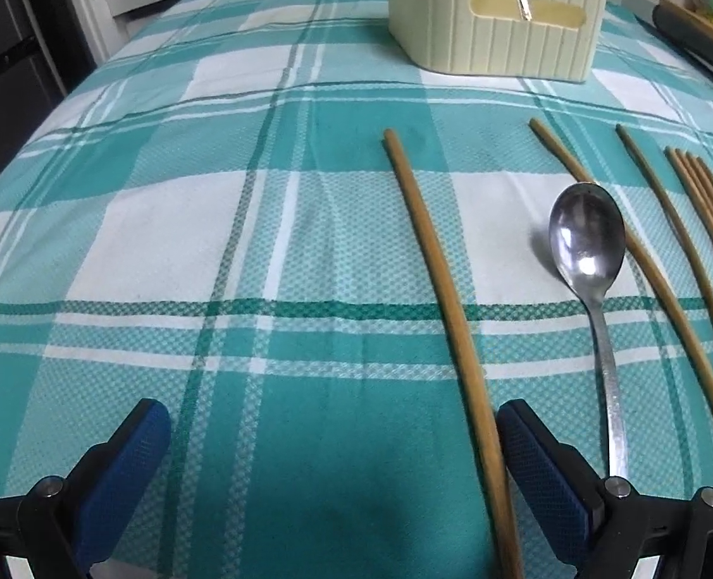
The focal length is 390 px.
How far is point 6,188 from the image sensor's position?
20.0 centimetres

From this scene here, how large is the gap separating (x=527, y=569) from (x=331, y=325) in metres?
0.100

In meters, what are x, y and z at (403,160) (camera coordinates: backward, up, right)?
(-0.175, 0.060, 0.022)

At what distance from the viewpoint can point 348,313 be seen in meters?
0.132

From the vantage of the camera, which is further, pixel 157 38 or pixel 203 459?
pixel 157 38

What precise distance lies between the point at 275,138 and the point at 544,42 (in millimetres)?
203

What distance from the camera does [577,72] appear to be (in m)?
0.234

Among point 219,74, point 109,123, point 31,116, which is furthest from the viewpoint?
point 31,116

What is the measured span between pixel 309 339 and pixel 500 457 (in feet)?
0.232

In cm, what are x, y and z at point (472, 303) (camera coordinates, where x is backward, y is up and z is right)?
(-13.2, -0.5, 4.0)

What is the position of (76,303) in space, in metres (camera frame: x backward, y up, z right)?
(-0.137, -0.006, -0.120)

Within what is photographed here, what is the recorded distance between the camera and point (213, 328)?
129 mm

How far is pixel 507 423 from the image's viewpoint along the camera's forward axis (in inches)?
4.01

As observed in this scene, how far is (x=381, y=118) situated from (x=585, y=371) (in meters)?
0.163

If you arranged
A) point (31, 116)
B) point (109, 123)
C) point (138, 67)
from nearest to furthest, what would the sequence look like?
point (109, 123)
point (138, 67)
point (31, 116)

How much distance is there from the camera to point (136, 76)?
278 millimetres

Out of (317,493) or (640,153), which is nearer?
(317,493)

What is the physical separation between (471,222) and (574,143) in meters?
0.104

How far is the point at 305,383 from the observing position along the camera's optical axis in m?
0.117

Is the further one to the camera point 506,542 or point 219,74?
point 219,74

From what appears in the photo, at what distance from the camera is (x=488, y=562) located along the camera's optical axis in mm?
83

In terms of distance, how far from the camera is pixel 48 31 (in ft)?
1.448

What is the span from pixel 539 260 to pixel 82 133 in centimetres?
31.2
